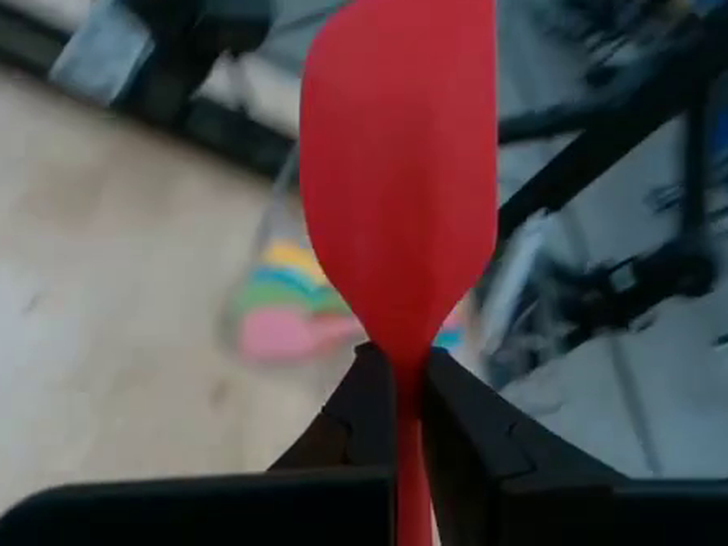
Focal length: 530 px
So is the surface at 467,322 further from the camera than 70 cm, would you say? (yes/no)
No.
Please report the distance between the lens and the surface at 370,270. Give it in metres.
Roughly 0.099 m.
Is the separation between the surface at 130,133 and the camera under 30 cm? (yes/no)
No.
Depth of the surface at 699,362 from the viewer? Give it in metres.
Roughly 2.709 m.
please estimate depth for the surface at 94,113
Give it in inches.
Roughly 17.2 in.
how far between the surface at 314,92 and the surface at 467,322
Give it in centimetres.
Roughly 47.3 cm.
